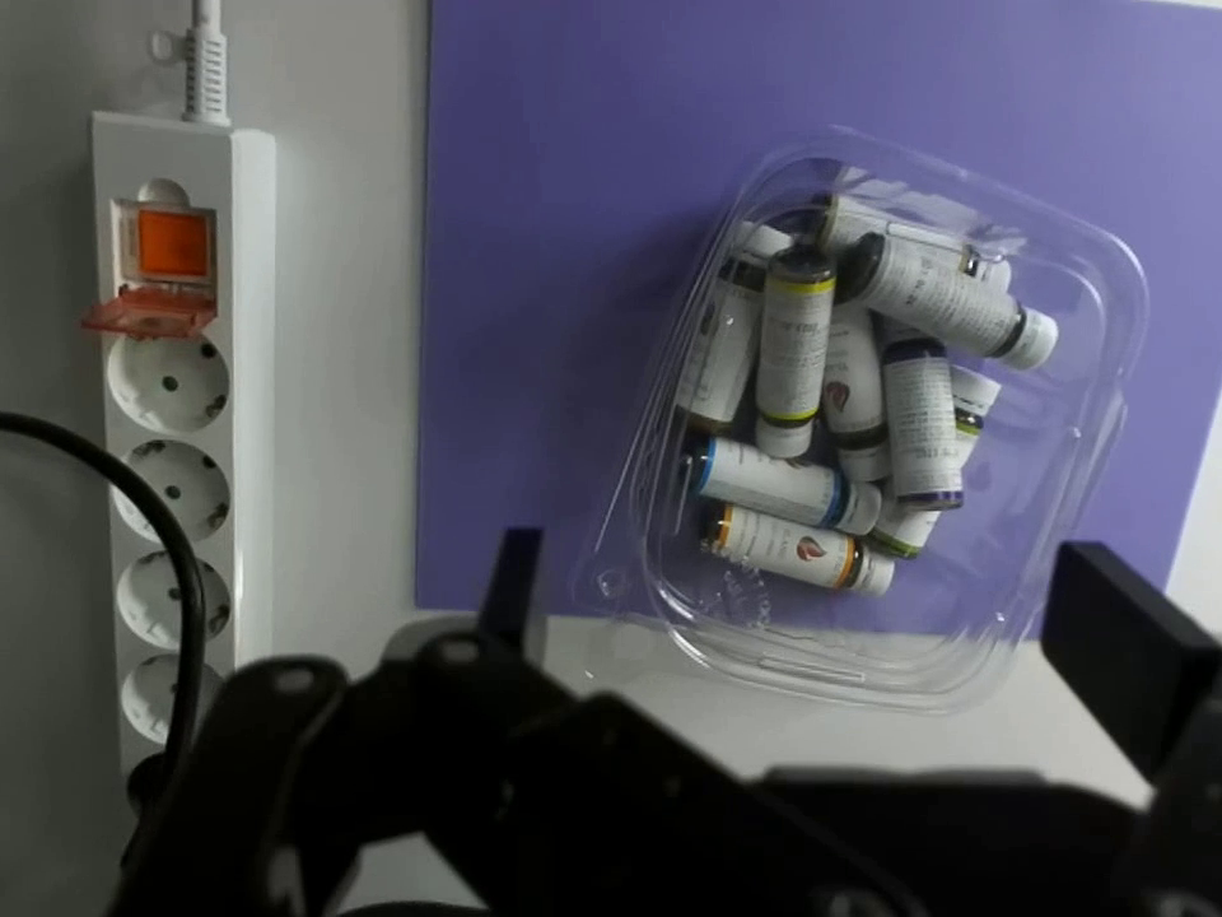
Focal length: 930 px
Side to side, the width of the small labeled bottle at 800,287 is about 0.9 inches.
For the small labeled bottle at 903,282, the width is 0.9 inches.
